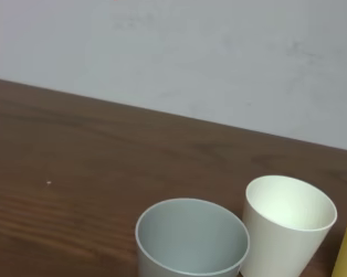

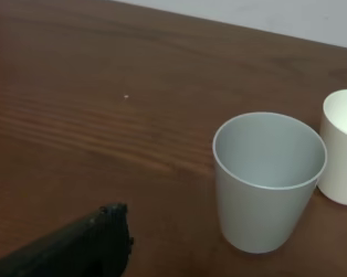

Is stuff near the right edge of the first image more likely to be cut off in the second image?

Yes.

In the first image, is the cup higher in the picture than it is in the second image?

No.

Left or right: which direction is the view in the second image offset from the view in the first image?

Left.

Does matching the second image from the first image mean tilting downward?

Yes.

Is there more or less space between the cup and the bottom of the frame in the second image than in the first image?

More.

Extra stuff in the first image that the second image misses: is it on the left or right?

Right.

